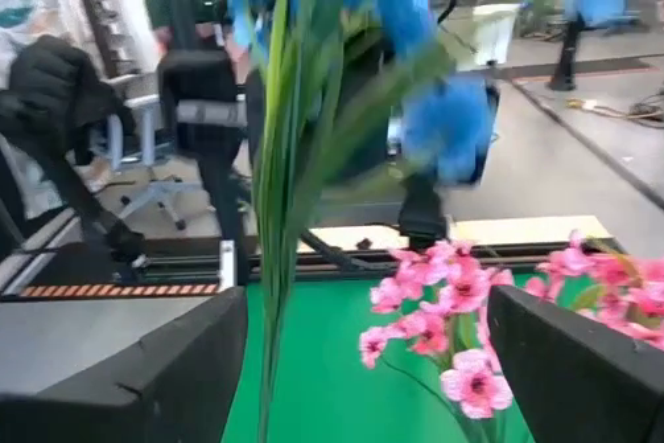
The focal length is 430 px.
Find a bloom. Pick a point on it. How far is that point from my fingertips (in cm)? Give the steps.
Where the fingertips would meet: at (360, 309), depth ≈ 10.9 cm
Bloom: at (475, 388), depth ≈ 23.2 cm
Ahead = object depth − fingertip depth = 23.2 − 10.9 = 12.3 cm
Right of the fingertips ≈ 7.5 cm
Down from the fingertips ≈ 6.4 cm
Distance = √(ahead² + right² + down²) = √(12.3² + 7.5² + 6.4²) = 15.8 cm
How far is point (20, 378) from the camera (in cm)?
184.7
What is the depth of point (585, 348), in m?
0.07
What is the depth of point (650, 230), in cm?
221.5
